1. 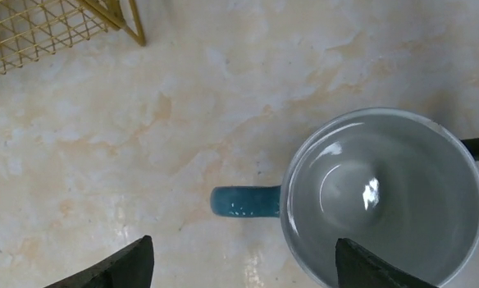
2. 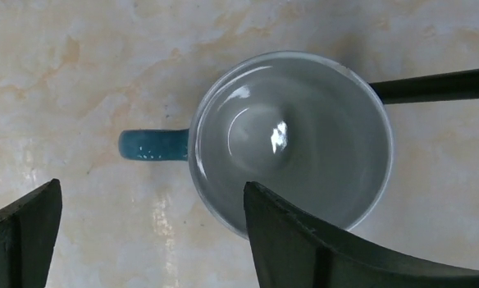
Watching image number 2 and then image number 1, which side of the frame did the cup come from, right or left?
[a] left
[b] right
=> [a]
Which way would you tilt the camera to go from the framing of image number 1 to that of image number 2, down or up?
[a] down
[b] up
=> [a]
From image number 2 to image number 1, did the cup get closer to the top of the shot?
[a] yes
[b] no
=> [b]
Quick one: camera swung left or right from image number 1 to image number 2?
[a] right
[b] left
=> [a]
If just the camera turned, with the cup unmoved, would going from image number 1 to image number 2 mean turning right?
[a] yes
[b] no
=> [a]
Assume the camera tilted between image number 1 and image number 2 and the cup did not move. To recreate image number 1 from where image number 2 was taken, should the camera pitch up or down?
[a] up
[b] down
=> [a]
